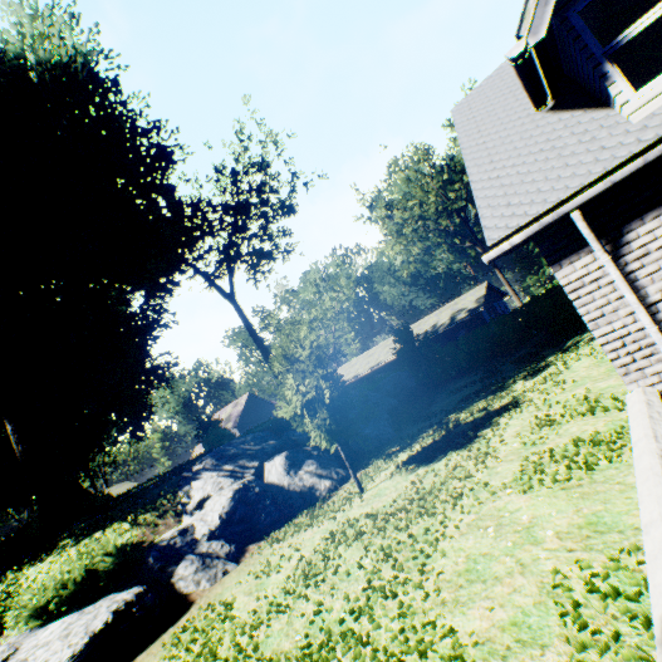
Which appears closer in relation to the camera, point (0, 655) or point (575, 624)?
point (575, 624)

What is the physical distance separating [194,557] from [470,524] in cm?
768

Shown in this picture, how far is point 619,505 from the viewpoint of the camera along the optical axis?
15.4 feet

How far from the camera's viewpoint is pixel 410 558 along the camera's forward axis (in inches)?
242

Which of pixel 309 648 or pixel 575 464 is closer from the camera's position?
pixel 309 648

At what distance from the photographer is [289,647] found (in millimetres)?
5416

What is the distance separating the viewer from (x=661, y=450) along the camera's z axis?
11.9ft

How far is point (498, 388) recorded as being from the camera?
1569cm

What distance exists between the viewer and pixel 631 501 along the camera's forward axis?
467cm

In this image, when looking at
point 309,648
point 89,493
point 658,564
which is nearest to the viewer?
point 658,564

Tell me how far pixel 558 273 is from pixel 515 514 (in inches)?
136

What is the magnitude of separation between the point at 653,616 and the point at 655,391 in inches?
153

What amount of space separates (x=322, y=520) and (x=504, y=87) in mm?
11199

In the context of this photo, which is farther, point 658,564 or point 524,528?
point 524,528

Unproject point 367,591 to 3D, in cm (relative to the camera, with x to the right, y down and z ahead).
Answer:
(52, 380, 584)

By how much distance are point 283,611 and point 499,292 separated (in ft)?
141

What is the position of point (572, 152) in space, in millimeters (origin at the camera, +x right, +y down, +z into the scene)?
(3396, -2509, 5758)

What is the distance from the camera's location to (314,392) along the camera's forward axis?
33.5ft

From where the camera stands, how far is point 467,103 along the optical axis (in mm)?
10298

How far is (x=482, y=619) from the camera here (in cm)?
399

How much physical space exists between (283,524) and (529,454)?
7723mm

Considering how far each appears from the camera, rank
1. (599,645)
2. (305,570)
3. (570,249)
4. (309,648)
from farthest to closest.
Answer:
(305,570)
(570,249)
(309,648)
(599,645)

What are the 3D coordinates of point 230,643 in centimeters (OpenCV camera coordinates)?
(-162, 504, 639)
